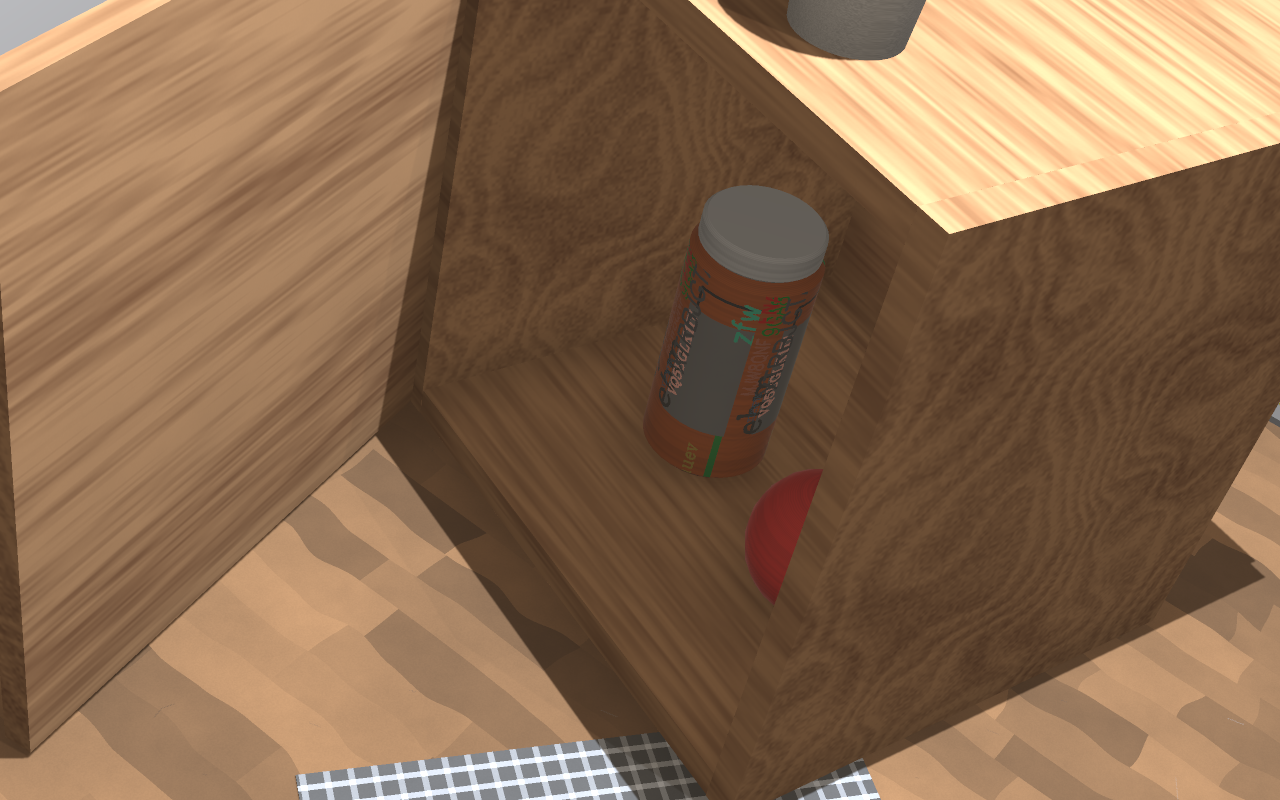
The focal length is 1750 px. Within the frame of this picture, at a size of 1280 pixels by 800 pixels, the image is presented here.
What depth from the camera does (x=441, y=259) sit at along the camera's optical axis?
0.888 meters

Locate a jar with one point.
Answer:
(735, 330)

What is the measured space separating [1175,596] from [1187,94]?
1.218 feet

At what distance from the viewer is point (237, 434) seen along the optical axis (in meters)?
0.788

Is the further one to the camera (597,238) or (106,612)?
(597,238)

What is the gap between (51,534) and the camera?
2.240 ft

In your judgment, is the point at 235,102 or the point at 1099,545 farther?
the point at 1099,545

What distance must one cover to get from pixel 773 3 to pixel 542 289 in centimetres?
30.8

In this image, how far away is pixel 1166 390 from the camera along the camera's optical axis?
2.483ft

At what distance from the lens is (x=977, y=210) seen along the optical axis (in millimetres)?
590

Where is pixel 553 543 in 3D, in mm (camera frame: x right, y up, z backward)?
(-44, -72, -880)

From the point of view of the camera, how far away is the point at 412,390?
954 mm

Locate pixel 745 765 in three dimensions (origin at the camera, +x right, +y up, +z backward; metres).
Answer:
(0.046, -0.161, -0.767)

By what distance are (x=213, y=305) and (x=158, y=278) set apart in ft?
0.160

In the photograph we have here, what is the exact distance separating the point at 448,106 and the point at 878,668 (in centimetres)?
33.0

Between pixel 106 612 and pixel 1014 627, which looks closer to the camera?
pixel 106 612

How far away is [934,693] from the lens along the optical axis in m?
0.835

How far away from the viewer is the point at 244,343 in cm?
75.4
